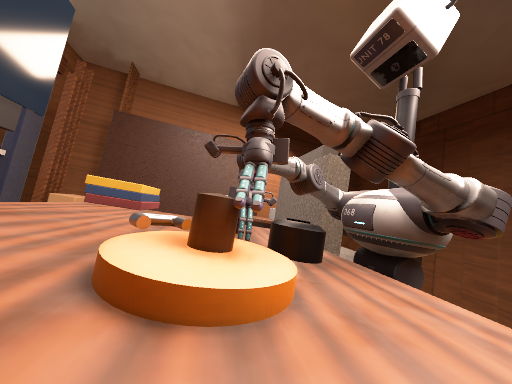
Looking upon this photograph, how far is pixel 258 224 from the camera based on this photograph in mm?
2183

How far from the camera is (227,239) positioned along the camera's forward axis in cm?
17.1

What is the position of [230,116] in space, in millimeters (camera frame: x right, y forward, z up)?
(-484, 3560, 1432)

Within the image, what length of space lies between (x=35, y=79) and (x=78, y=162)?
3518 mm

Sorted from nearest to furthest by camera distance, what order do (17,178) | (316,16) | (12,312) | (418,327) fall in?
(12,312) < (418,327) < (316,16) < (17,178)

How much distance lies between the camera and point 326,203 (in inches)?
25.70

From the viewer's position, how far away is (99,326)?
0.287 feet

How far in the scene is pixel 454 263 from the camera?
230.5 centimetres

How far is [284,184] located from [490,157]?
2.43m

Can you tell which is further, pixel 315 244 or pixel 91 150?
pixel 91 150

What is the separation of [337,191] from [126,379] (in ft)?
2.23

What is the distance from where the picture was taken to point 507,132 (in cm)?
208.4

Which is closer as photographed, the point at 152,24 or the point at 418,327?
the point at 418,327

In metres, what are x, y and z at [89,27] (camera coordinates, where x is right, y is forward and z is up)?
(-2.094, 2.361, 2.069)

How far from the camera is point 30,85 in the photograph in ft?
1.15

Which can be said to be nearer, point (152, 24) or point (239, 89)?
point (239, 89)

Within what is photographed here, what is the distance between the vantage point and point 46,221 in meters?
0.26

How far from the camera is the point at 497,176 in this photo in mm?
2094

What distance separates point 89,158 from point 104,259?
388.6 cm

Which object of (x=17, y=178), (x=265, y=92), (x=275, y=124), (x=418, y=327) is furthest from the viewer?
(x=17, y=178)

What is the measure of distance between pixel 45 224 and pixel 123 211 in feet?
0.93

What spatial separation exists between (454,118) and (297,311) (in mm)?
3827

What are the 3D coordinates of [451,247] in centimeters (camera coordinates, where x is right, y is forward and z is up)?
(246.0, 236.2, -69.8)
